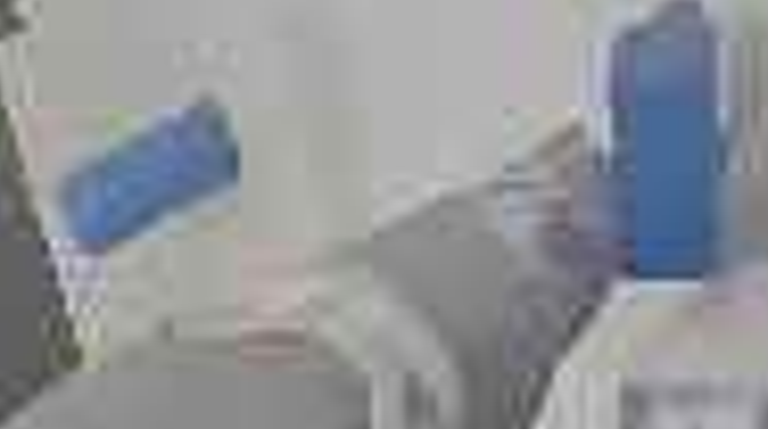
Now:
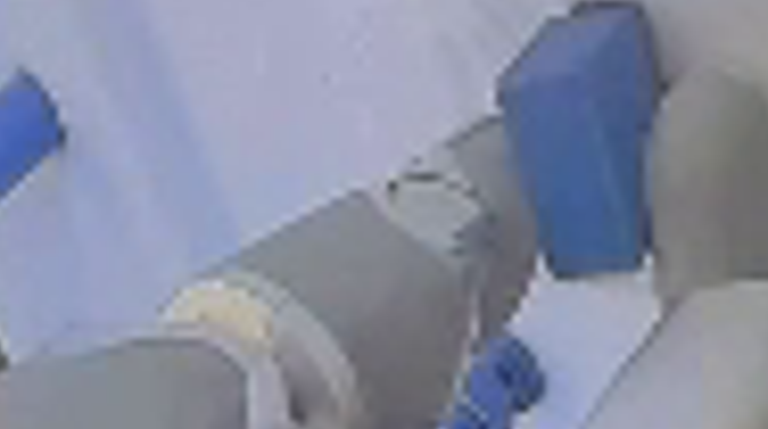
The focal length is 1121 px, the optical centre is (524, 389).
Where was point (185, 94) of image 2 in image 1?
[378, 159]
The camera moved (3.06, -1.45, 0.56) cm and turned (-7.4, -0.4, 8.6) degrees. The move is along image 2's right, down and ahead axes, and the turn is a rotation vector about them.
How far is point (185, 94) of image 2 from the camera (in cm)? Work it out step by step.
Match in image 1: (378, 159)
Lens distortion: too large to triangulate
Depth ≈ 20.8 cm
